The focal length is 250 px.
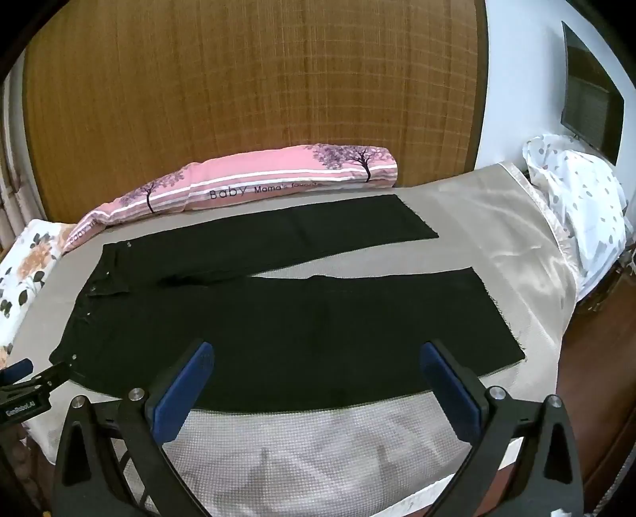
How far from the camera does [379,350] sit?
28.2cm

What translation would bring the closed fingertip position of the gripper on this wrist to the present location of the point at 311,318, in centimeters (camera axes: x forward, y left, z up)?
(19.0, 0.9, -2.6)

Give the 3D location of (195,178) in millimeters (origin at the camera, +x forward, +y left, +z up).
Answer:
(539, 308, 234)

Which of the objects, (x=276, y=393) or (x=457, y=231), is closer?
(x=276, y=393)

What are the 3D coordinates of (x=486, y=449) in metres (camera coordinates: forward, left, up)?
(0.041, -0.045, -0.048)

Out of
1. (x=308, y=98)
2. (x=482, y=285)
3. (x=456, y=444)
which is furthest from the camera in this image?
(x=308, y=98)

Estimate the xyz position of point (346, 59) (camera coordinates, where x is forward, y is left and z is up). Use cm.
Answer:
(49.4, -8.3, 58.7)

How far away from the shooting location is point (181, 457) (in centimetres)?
17.7

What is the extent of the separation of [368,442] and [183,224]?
0.584 m

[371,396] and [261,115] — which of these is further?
[261,115]

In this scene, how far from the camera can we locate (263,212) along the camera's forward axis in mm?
544

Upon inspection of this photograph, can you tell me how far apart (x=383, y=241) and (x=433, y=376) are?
1.231 feet

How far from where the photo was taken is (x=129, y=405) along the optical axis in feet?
0.182

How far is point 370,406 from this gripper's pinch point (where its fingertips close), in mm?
161

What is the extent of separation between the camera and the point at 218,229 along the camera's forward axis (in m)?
0.499

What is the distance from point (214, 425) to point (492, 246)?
616mm

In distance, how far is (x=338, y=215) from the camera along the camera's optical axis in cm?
51.6

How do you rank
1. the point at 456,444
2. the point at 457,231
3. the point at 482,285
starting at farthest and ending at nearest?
the point at 457,231 → the point at 482,285 → the point at 456,444

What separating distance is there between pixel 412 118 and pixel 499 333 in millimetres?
645

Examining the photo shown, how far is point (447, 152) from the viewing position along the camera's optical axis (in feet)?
2.227

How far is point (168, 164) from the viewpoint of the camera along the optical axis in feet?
2.132

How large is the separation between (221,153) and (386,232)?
1.811ft

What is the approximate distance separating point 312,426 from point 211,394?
0.120 meters

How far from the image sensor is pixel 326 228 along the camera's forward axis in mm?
482

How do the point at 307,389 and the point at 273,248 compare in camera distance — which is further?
the point at 273,248

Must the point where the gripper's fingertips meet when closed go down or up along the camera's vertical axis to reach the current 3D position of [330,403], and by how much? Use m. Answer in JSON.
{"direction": "down", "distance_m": 0.105}

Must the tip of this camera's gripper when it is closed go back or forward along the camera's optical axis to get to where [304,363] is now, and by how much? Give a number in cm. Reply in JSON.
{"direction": "forward", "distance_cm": 14.4}
